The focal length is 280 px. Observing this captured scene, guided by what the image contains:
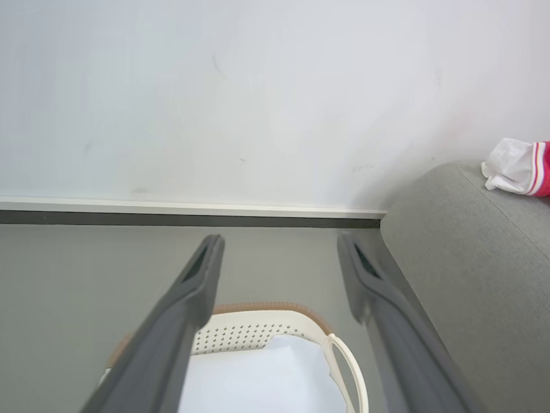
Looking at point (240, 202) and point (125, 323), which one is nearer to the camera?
point (125, 323)

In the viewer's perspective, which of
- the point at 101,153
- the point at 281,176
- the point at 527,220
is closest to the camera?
the point at 527,220

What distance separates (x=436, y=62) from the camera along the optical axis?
0.54 m

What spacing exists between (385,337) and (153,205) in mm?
624

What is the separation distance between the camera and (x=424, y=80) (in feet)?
1.83

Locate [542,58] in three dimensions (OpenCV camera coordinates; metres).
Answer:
(0.574, -0.320, 0.577)

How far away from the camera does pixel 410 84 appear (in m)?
0.56

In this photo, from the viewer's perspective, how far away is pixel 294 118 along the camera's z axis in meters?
0.56

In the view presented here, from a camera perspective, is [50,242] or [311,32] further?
[50,242]

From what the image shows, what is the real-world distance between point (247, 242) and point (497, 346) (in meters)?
0.52

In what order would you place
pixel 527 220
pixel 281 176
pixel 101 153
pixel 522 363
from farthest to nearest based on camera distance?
pixel 281 176 > pixel 101 153 > pixel 527 220 > pixel 522 363

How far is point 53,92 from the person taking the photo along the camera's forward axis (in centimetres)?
42.9

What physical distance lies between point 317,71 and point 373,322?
1.674ft

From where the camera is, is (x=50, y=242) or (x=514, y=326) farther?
(x=50, y=242)

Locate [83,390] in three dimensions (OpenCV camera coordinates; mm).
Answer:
(-288, 277, 396)

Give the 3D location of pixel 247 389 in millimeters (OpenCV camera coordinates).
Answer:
(-41, 275, 405)

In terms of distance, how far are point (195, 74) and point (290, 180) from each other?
30.6cm

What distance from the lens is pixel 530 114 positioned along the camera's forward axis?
2.234 feet

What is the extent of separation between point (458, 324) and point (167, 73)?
648 mm

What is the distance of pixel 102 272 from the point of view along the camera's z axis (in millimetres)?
540

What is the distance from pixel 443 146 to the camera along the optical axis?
698mm

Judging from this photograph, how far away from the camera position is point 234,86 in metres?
0.49
